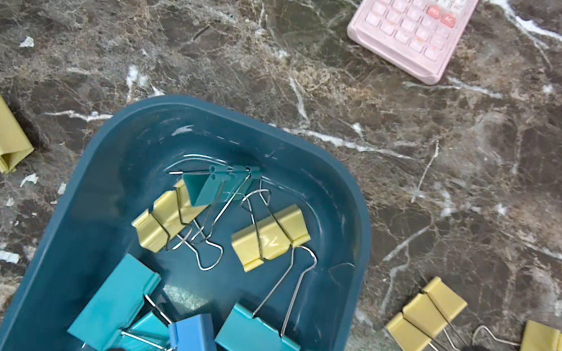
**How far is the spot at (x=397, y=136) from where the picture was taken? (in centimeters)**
26 cm

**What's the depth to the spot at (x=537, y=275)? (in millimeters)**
249 mm

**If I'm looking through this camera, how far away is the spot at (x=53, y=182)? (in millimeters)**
251 mm

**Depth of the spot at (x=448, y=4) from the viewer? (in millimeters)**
266 mm

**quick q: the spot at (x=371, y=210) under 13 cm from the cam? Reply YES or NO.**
NO

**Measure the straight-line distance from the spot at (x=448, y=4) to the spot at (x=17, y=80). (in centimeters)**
34 cm

